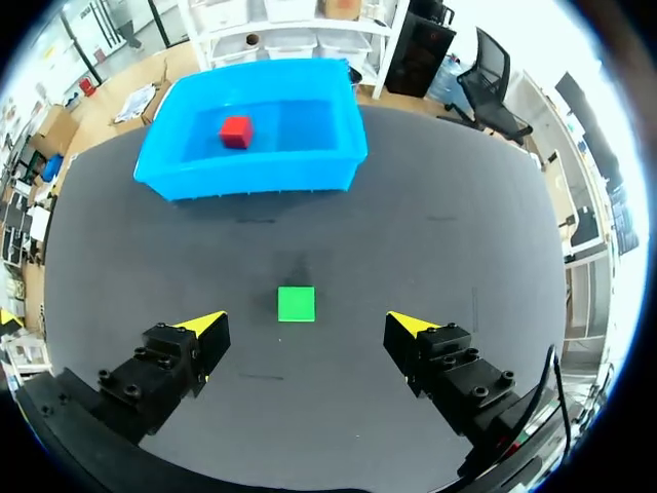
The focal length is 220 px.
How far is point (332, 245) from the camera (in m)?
0.21
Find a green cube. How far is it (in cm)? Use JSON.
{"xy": [295, 300], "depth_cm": 17.0}
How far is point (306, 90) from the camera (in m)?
0.25
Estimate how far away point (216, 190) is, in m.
0.21
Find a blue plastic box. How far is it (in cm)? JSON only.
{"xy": [309, 144], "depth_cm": 24.0}
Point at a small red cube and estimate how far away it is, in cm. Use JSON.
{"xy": [236, 134], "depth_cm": 20.8}
